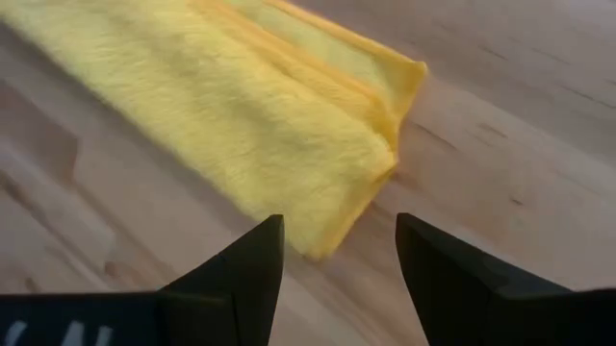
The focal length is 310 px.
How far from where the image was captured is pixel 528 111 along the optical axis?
0.117m

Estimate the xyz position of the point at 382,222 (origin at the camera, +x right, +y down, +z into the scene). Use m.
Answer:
(0.031, 0.022, 0.144)

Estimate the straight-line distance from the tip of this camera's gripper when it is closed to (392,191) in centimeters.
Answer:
4.1

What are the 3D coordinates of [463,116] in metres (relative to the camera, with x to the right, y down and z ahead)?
(0.060, -0.023, 0.125)

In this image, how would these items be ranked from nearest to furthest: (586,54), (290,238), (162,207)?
(586,54) < (290,238) < (162,207)

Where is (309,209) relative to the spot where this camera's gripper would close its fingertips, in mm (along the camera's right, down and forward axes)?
(-13, -2, 39)

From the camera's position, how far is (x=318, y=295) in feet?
0.535

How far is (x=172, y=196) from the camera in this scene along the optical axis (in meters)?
0.188

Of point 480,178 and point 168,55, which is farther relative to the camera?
point 168,55

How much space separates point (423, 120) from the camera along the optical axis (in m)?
0.131

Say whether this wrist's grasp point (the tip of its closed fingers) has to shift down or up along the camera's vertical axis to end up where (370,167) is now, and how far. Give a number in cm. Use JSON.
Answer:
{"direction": "up", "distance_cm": 2.2}

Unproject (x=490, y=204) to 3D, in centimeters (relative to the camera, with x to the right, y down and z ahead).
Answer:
(7.1, 1.2, 12.7)

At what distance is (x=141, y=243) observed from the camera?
20.5 centimetres

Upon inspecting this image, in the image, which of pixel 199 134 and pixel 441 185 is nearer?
pixel 441 185

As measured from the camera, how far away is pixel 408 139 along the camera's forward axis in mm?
134

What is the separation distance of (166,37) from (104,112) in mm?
76

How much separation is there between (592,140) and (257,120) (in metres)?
0.133

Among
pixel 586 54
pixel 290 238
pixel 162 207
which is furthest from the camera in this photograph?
pixel 162 207

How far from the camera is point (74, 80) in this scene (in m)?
0.204

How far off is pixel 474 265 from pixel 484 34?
9.3 cm

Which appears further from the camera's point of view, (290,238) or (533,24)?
(290,238)

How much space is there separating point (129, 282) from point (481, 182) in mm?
226

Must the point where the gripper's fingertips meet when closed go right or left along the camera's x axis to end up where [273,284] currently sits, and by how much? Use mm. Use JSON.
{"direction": "left", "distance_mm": 22}

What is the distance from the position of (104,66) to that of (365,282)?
7.34 inches

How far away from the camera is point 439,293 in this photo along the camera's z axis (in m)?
0.077

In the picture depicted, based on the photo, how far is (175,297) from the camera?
0.039 m

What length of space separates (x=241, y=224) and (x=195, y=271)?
4.21 inches
